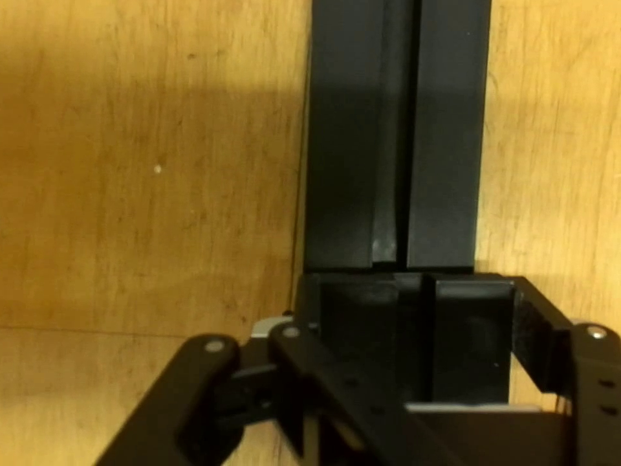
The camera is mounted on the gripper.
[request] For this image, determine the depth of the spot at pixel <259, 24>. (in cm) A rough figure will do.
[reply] The distance between the lens and the spot at pixel <259, 24> is 18 cm.
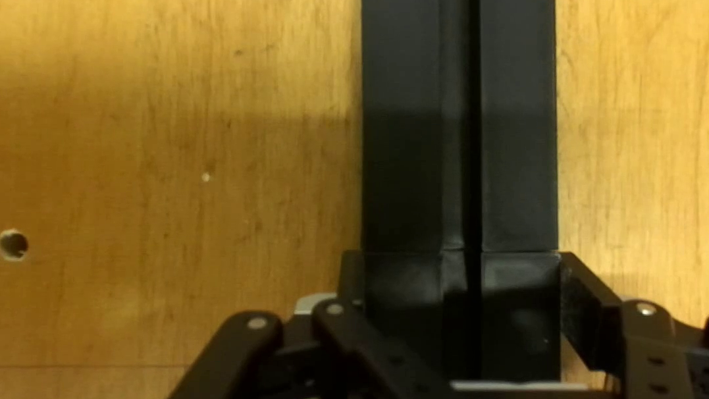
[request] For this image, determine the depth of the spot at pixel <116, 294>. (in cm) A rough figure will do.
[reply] The distance between the lens and the spot at pixel <116, 294> is 17 cm.
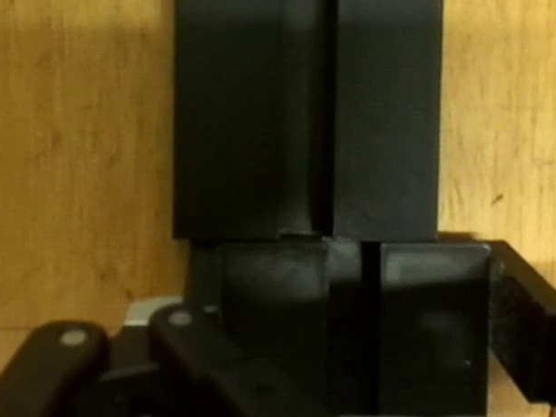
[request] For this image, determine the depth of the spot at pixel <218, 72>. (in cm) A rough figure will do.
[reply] The distance between the lens and the spot at pixel <218, 72> is 15 cm.
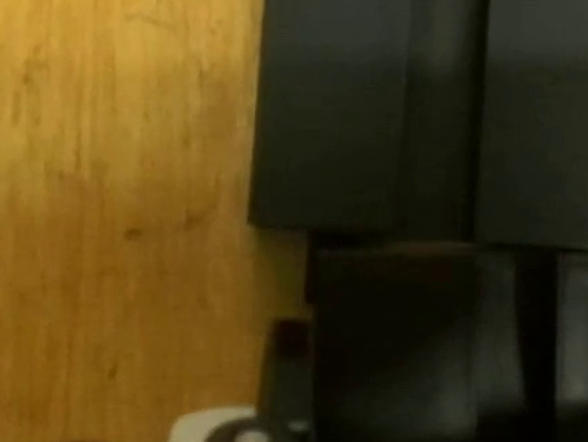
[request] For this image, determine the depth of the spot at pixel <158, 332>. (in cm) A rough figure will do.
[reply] The distance between the lens and the spot at pixel <158, 332> is 18 cm.
